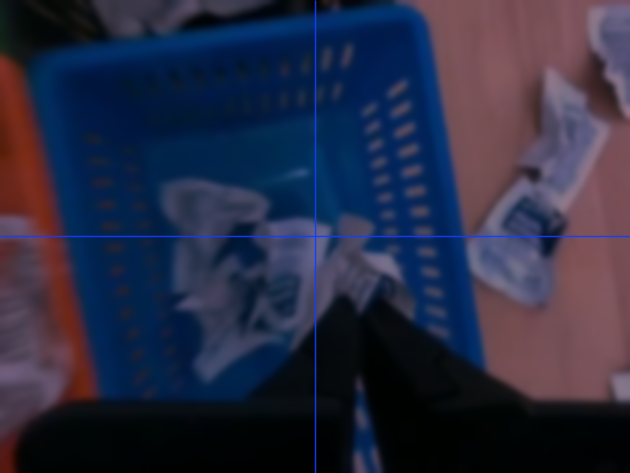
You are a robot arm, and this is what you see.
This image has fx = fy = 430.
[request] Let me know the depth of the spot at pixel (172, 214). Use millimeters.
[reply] Looks like 167 mm.
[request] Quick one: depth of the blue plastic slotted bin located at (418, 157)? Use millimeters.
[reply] Close to 139 mm.
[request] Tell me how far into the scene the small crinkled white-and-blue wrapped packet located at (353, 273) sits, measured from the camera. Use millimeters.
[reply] It's 103 mm away.
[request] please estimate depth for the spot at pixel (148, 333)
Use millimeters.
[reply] It's 148 mm away.
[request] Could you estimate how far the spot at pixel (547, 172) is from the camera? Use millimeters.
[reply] The camera is 188 mm from the spot at pixel (547, 172).
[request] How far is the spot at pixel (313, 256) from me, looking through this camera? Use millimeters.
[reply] Roughly 175 mm.
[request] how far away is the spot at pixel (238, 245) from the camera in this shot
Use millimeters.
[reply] I'd estimate 173 mm.
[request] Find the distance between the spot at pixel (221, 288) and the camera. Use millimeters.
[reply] The spot at pixel (221, 288) sits about 170 mm away.
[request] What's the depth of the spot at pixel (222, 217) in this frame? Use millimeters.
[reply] Maybe 170 mm.
